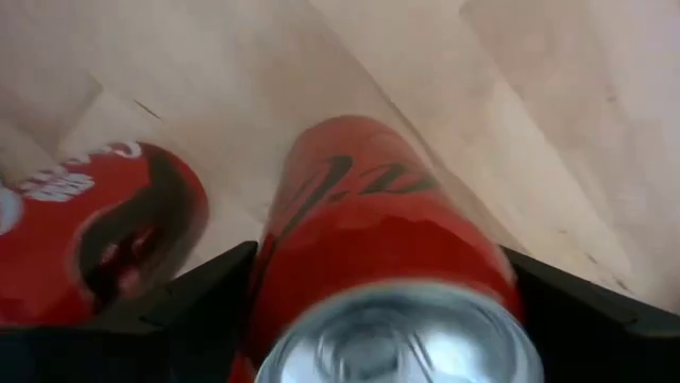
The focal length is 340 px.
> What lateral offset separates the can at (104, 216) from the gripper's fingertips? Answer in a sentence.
To line the gripper up with the can at (104, 216), it needs to move 8.7 cm left.
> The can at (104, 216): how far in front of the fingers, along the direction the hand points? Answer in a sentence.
The approach depth from the fingertips to the can at (104, 216) is about 0.6 cm.
